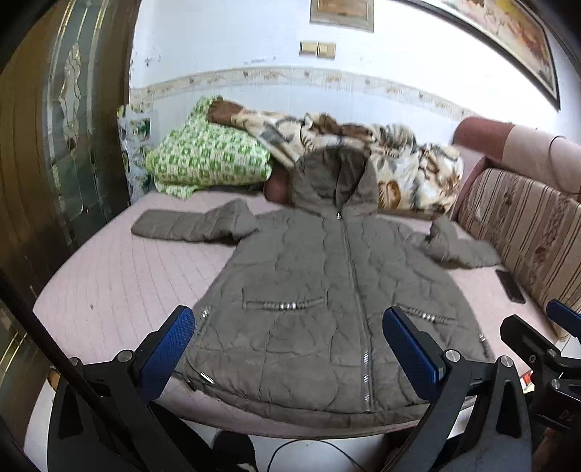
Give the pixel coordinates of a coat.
(x=326, y=301)
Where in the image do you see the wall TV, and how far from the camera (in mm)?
Not visible.
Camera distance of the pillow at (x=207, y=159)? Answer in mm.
About 724 mm.
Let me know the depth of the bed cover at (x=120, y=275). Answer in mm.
About 395 mm.
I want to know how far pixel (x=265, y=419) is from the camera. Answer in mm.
About 220 mm.
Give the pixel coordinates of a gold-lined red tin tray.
Gold-lined red tin tray not found.
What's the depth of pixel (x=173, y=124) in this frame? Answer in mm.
About 980 mm.
